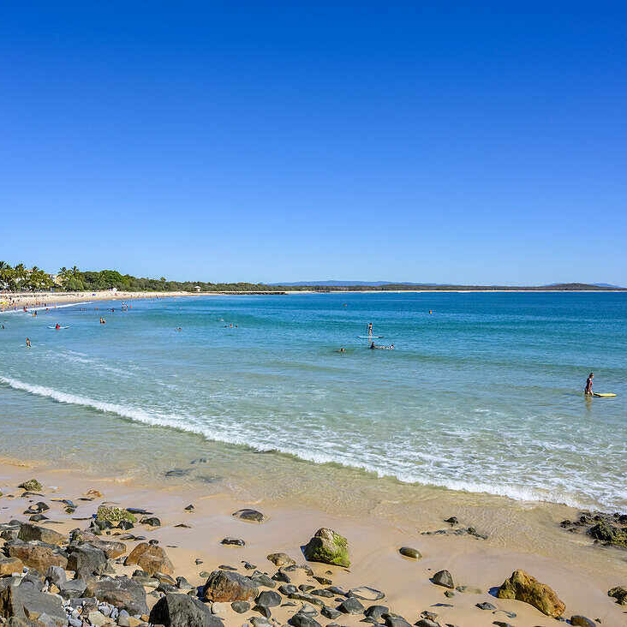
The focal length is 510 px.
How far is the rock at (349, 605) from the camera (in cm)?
652.7
